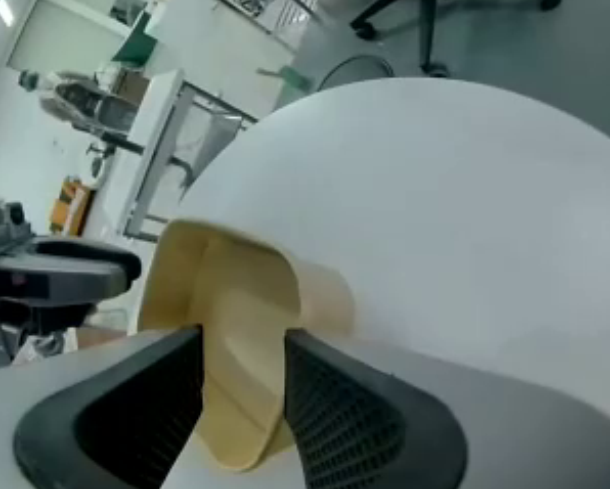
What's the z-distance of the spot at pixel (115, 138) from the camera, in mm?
about 966 millimetres
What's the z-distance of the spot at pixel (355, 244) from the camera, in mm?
about 172 millimetres
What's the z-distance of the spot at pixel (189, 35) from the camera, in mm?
about 2940 millimetres
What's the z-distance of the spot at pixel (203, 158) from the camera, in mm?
about 1417 millimetres
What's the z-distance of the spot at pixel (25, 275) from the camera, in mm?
about 171 millimetres
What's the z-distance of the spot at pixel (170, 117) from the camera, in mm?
about 1041 millimetres
